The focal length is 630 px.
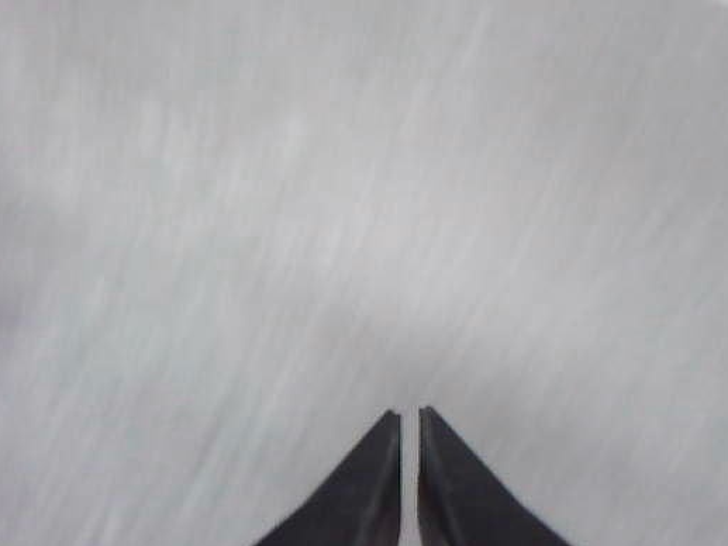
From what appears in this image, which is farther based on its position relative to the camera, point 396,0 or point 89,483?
point 396,0

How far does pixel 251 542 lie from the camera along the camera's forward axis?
1.006 feet

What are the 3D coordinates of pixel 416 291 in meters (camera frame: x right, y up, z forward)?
(0.032, -0.012, 0.384)

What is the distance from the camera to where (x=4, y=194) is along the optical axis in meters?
0.40

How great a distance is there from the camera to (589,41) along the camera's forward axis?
51.7 cm

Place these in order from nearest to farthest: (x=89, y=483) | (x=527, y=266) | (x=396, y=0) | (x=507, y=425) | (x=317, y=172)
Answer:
(x=89, y=483) → (x=507, y=425) → (x=527, y=266) → (x=317, y=172) → (x=396, y=0)

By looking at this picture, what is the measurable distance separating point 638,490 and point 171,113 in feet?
1.22

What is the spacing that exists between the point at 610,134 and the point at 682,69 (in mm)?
108

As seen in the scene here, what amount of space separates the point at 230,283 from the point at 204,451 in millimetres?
97

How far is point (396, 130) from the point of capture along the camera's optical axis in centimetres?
45.0

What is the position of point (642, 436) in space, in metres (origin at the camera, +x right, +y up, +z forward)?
(0.156, -0.092, 0.347)

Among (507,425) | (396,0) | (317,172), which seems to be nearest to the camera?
(507,425)

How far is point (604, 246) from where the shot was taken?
16.23 inches

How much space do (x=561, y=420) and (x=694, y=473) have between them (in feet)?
0.25

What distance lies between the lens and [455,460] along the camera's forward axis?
0.10 meters

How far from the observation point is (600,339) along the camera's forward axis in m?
0.38

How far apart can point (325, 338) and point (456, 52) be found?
0.27m

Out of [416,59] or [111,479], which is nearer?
[111,479]

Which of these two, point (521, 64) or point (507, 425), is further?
point (521, 64)

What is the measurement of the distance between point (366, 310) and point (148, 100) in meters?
0.21

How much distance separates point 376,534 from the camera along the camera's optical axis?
8.3cm

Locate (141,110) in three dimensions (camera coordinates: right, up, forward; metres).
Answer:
(-0.147, 0.108, 0.439)

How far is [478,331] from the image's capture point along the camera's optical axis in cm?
37.4
